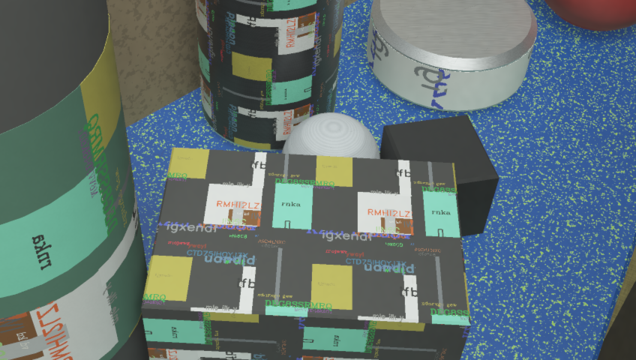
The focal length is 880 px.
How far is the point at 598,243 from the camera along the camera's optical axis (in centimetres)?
39.5

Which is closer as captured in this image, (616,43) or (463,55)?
(463,55)

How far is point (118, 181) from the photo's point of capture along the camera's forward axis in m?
0.259

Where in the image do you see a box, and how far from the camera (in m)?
(306, 259), 0.303 m

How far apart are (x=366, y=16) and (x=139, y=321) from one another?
254 millimetres

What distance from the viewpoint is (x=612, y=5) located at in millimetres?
462

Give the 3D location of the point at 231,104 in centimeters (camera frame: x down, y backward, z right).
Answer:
(-3.4, -40.2, -3.9)

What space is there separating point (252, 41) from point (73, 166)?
6.08 inches

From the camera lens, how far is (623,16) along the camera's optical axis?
46.8 cm

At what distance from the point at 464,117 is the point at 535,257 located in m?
0.069

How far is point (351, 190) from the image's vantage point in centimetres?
32.6

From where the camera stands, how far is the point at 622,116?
0.453 meters

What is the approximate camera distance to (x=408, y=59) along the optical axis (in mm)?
429

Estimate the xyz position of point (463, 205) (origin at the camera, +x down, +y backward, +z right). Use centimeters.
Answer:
(1.1, -37.5, 6.2)

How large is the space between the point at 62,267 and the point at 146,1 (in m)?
0.175

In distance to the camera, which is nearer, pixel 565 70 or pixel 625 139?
pixel 625 139

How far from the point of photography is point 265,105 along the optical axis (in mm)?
396

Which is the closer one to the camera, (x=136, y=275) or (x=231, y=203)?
(x=136, y=275)
